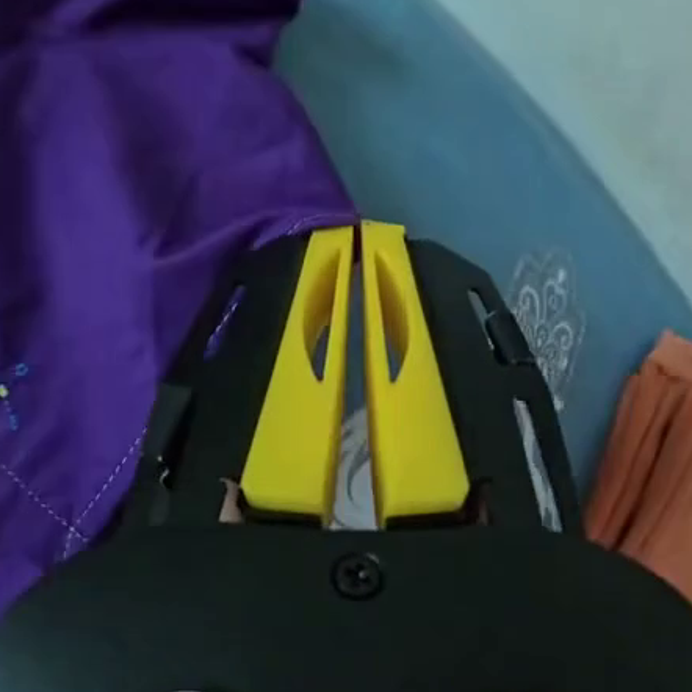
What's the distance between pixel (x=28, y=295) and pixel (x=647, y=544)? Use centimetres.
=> Close to 47.3 centimetres.
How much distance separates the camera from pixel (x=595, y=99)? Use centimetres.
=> 32.3 centimetres from the camera.
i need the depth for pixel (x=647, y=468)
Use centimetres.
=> 34.1 centimetres from the camera.
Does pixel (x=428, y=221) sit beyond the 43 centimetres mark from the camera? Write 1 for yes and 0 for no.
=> 0
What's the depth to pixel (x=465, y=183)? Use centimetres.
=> About 31.1 centimetres from the camera.
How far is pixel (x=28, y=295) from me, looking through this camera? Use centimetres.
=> 19.5 centimetres or so.
